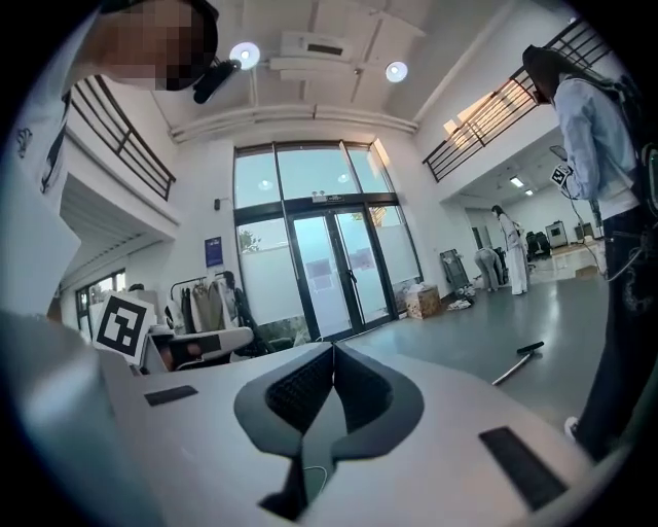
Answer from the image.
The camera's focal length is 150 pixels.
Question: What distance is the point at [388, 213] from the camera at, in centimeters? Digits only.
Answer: 331.6

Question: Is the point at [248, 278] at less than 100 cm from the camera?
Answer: no

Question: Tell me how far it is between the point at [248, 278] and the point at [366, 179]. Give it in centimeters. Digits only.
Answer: 328.3

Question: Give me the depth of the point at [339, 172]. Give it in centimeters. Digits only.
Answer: 317.2

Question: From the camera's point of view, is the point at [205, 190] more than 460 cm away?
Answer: no

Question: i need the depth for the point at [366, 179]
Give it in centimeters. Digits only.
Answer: 337.2

